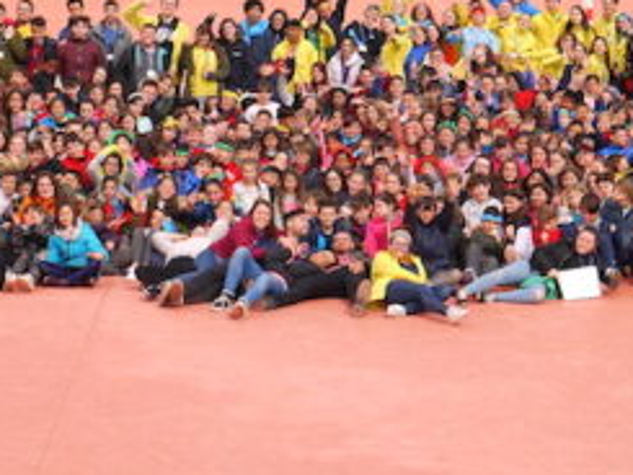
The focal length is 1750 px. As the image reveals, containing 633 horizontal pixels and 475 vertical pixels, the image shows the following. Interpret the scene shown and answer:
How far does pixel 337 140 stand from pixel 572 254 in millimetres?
2953

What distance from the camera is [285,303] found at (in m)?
13.3

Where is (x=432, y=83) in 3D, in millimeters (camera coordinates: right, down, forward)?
(1116, -1476, 16756)

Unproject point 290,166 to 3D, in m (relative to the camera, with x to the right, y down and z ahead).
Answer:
(-0.22, -0.61, 14.90)

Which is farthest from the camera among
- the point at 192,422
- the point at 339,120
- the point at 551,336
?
the point at 339,120

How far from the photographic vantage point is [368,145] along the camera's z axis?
50.4 ft

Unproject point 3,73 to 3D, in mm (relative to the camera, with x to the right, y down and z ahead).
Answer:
(-3247, -1701, 17995)

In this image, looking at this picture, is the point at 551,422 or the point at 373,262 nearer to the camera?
the point at 551,422

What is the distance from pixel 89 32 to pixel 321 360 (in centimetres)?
747

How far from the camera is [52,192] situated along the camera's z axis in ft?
46.2

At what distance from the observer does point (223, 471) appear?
946 centimetres

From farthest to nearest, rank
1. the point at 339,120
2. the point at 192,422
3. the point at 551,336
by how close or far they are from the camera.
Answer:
the point at 339,120 > the point at 551,336 > the point at 192,422

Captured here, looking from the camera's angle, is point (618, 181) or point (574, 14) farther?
point (574, 14)

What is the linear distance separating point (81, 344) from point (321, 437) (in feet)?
8.58

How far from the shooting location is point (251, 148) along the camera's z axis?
601 inches

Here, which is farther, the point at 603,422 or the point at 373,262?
the point at 373,262

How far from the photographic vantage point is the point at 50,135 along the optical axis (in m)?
15.3

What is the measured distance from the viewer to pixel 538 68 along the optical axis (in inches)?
720

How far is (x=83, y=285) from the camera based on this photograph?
13815mm

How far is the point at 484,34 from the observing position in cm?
1850

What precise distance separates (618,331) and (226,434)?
3626mm

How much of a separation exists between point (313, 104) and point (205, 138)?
1.44 meters

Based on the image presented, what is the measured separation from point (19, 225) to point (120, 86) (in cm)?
310
